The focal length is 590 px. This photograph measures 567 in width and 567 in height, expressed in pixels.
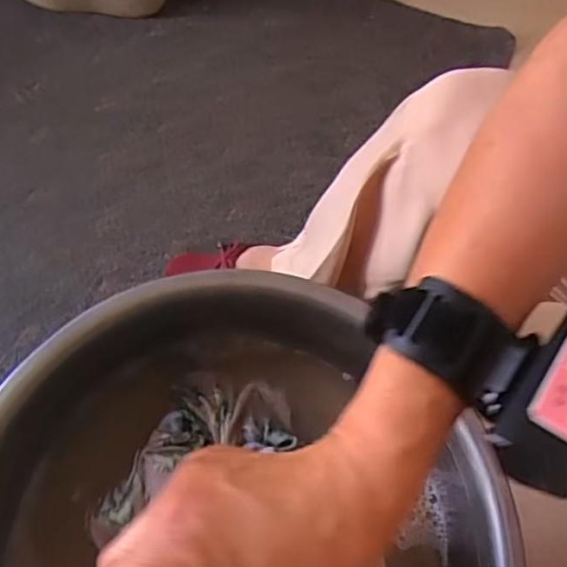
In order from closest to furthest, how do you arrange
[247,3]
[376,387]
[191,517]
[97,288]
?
1. [191,517]
2. [376,387]
3. [97,288]
4. [247,3]

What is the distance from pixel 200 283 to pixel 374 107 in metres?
0.545

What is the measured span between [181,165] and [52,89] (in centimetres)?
24.8

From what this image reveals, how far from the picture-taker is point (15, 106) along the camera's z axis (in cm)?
85.1

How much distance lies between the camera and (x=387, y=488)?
225 mm

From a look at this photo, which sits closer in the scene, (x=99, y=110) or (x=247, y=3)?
(x=99, y=110)

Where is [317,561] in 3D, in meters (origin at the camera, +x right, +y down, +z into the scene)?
(0.012, 0.098, 0.215)

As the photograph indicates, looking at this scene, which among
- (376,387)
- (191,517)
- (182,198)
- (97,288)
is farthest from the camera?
(182,198)

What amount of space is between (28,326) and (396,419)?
0.582m

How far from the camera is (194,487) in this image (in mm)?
226

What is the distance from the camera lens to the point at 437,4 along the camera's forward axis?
2018 mm

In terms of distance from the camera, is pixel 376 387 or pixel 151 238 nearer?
pixel 376 387

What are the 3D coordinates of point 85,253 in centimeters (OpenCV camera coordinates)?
(-25.4, -3.9, 75.8)

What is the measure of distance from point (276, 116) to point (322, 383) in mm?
489

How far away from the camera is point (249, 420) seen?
47.5 centimetres

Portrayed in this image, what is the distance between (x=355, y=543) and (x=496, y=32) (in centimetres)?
93.8

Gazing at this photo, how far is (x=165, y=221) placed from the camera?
783 mm

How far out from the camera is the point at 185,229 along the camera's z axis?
77.8cm

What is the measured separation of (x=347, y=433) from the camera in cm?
23.9

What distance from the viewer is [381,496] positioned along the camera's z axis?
22.4 cm

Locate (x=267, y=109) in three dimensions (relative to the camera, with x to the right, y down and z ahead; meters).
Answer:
(-0.023, -0.261, 0.876)

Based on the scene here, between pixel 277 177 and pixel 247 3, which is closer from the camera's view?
pixel 277 177

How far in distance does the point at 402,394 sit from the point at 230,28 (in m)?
0.856
